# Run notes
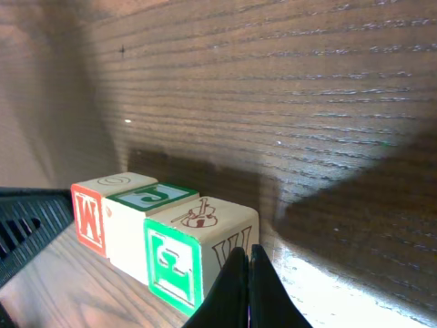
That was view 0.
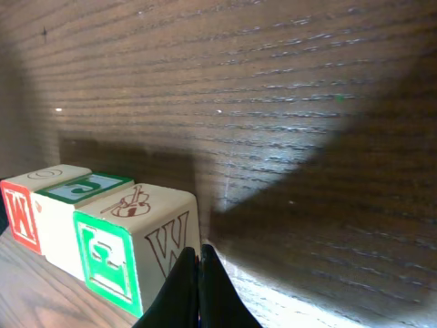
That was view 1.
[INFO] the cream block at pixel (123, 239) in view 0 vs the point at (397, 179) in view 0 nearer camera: The point at (397, 179) in view 0
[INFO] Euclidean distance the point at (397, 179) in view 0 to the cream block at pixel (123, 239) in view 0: 9.7 cm
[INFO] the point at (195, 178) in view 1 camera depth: 9.9 cm
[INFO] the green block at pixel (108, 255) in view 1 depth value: 8.3 cm
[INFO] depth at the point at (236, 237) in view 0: 10.0 cm
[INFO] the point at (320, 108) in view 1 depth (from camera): 7.2 cm
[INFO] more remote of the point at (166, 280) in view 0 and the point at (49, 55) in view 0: The point at (49, 55) in view 0
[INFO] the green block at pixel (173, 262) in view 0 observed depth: 9.9 cm
